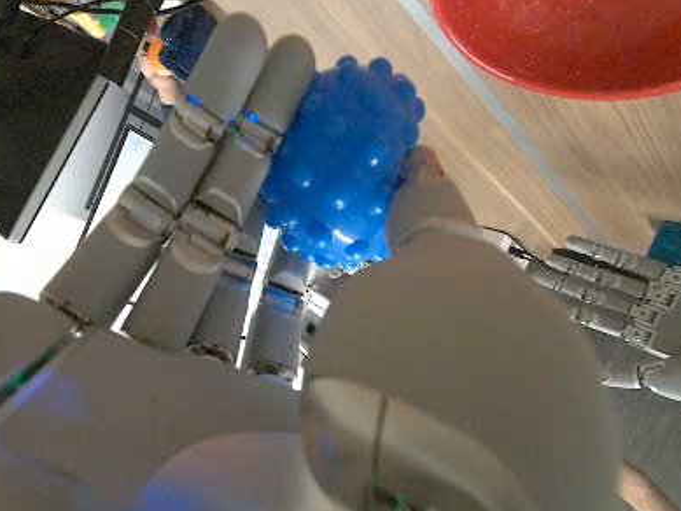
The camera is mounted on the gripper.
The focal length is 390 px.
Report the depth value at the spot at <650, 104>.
36.1 centimetres

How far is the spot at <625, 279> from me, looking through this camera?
46.9 centimetres

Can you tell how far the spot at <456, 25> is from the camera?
27.8 centimetres

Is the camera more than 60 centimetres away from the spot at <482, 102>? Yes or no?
no

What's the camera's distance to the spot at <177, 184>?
9.1 centimetres

